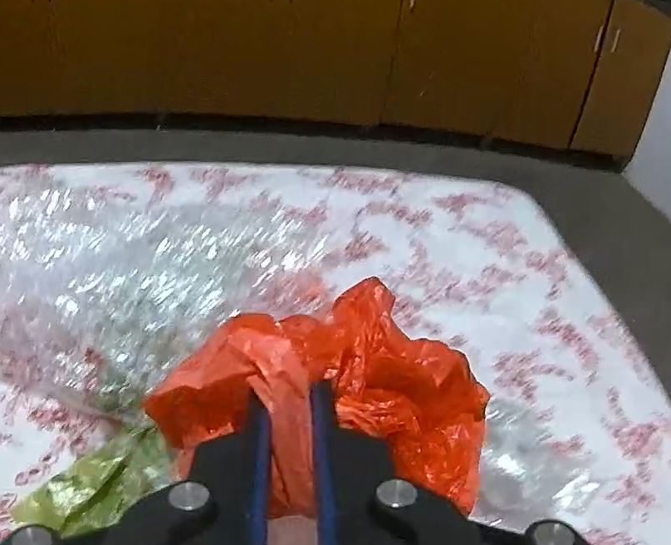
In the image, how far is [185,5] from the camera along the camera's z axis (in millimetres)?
1338

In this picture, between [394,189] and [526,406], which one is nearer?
[526,406]

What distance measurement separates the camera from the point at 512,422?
265 millimetres

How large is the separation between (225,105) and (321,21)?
415mm

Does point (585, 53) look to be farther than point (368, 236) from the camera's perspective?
Yes

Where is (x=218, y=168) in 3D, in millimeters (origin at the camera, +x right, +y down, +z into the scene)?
(-102, -93, 438)

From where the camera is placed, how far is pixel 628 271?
1.385m

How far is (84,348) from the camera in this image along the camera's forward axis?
199 millimetres

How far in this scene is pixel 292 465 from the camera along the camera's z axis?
0.106 m

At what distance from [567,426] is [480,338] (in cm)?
8.2

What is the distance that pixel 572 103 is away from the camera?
172.4 cm

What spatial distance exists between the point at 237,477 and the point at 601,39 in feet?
6.562

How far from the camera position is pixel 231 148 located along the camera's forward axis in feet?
5.121

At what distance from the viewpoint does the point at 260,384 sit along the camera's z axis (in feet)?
0.373

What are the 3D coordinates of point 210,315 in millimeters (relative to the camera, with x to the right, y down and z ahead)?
(-54, 18, 215)

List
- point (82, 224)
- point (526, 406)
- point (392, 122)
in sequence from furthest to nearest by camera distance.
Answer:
point (392, 122) → point (526, 406) → point (82, 224)

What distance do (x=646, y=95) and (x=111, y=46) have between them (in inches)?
78.84

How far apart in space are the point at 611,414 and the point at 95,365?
295 millimetres

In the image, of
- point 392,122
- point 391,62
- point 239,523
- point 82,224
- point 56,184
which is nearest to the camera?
point 239,523

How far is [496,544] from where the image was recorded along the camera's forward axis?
7.3cm

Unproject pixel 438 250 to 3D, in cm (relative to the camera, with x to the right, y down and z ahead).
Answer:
(8.0, -1.7, 38.9)

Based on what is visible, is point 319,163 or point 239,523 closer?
point 239,523

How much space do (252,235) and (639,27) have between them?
6.511 feet
